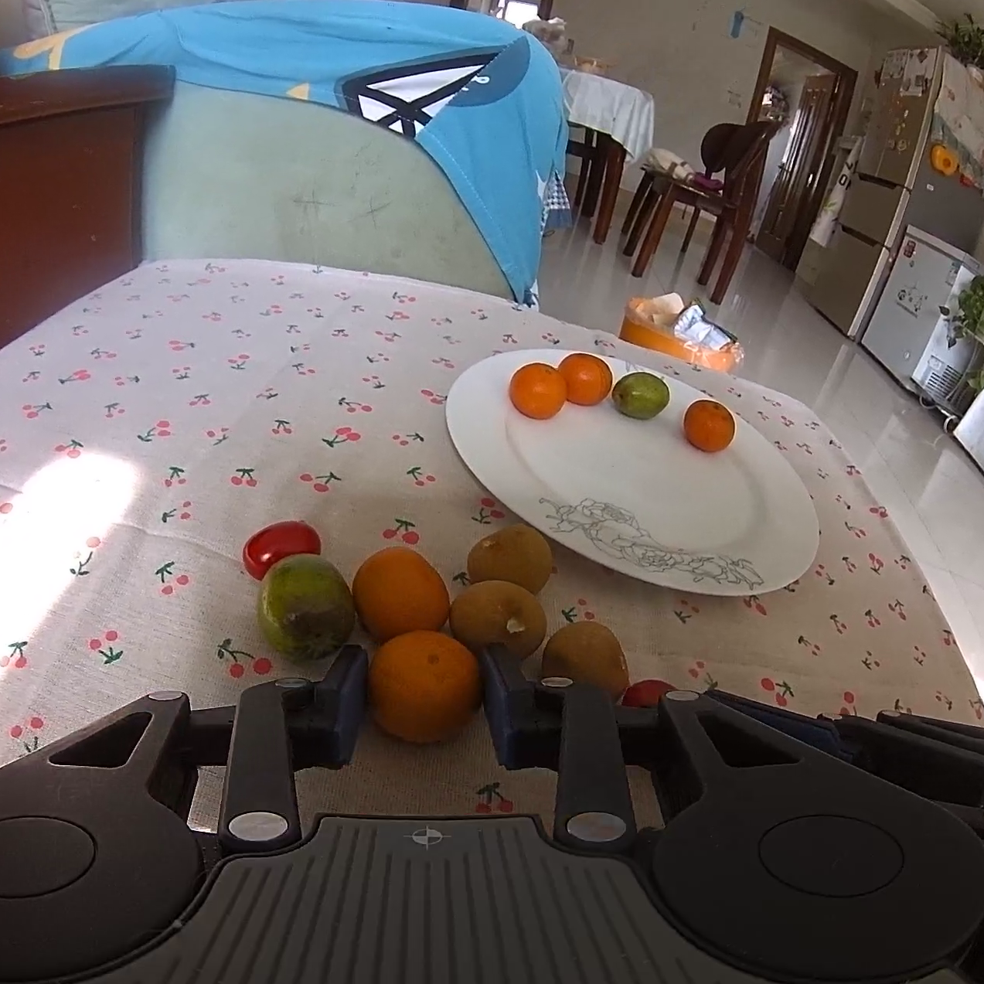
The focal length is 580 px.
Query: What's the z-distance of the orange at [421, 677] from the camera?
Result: ~13.3 cm.
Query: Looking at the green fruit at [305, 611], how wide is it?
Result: ~2.8 cm.
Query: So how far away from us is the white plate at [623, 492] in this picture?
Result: ~26.3 cm.
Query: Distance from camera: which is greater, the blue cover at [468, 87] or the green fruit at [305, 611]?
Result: The blue cover.
